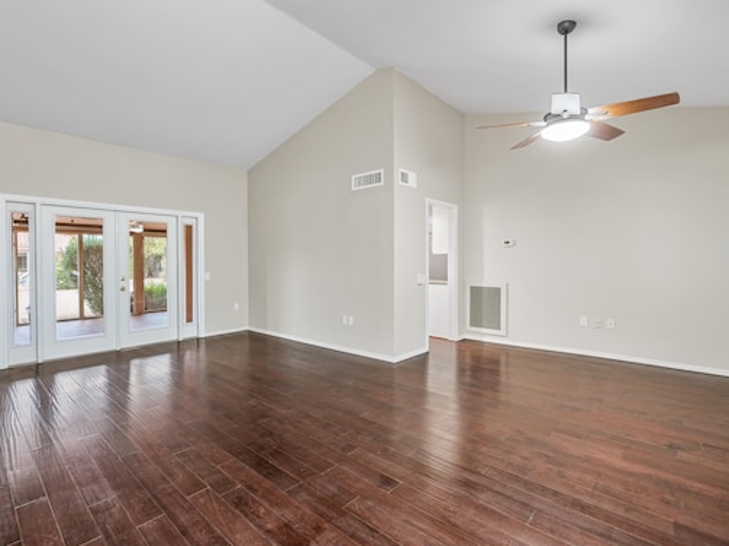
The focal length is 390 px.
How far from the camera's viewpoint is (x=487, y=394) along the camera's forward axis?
397cm

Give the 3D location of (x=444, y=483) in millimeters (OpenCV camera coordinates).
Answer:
(455, 1233, 2402)

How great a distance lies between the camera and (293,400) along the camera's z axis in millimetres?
3665

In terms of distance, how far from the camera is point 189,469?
2413 millimetres

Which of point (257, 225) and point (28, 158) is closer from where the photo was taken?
point (28, 158)

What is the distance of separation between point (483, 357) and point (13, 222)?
6194 millimetres

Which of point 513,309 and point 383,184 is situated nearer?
point 383,184

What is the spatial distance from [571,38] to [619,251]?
287 cm

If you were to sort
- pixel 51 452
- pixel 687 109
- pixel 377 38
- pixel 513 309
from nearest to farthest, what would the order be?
pixel 51 452, pixel 377 38, pixel 687 109, pixel 513 309

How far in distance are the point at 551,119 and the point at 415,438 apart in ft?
8.86

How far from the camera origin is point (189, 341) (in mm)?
6077

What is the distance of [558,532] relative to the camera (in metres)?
2.03

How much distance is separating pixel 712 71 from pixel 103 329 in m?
7.40

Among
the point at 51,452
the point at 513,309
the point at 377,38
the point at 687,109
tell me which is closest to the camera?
the point at 51,452

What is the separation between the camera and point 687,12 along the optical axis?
2959mm

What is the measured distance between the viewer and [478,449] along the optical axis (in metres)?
2.84

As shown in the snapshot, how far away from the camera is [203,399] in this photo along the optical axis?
3.62m

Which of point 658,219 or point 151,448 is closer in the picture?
point 151,448

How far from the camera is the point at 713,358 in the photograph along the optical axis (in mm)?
4853

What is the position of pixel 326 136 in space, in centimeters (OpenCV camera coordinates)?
(-57, -198, 567)

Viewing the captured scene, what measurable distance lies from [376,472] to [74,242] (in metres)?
4.99

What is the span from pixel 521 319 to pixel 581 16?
3952 mm

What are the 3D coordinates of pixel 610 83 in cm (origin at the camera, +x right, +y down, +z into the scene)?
(252, -197, 430)
